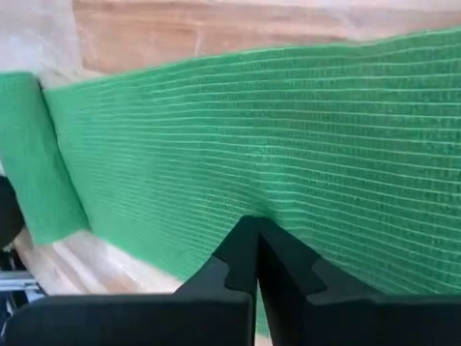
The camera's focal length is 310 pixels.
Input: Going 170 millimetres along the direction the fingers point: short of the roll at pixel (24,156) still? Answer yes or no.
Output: No
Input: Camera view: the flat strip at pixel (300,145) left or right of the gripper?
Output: Right
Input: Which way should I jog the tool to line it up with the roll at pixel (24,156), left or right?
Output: Left
